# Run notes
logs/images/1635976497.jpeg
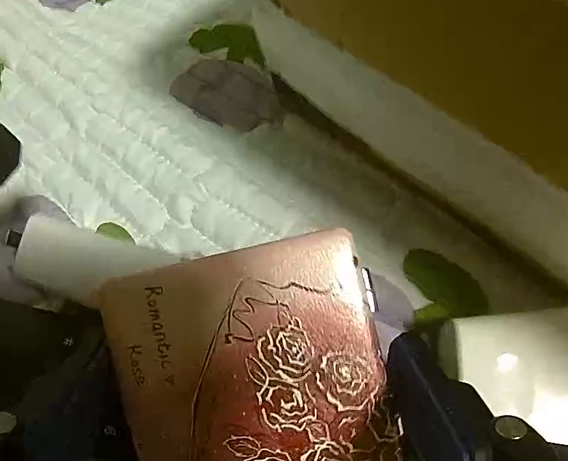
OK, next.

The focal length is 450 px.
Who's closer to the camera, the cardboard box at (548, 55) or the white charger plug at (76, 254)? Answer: the cardboard box
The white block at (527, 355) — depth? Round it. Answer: about 4in
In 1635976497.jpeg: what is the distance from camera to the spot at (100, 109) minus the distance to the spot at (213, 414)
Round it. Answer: about 3in
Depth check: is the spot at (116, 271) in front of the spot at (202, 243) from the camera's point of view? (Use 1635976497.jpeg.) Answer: yes
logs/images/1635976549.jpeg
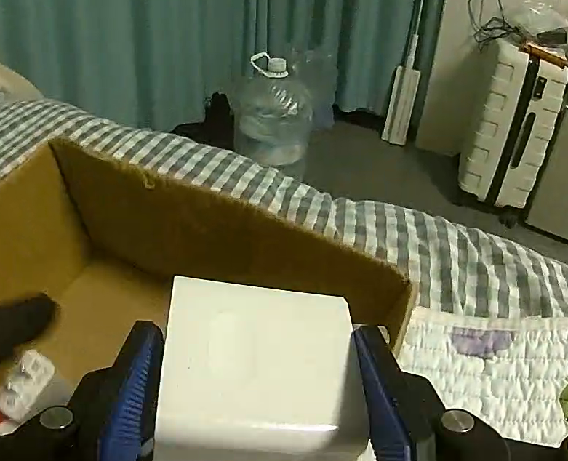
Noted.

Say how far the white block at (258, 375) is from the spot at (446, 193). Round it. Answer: about 72in
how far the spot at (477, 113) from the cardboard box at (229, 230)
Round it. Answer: about 61in
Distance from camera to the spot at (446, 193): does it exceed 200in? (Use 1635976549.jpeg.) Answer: no
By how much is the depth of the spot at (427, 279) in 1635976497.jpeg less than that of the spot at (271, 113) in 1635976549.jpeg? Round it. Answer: 53in
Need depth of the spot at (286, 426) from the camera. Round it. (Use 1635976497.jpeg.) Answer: about 4in
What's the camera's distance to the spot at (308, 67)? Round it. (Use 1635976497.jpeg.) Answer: about 5in
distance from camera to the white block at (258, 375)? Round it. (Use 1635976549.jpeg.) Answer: about 4in
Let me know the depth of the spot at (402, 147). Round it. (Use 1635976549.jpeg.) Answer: about 80in
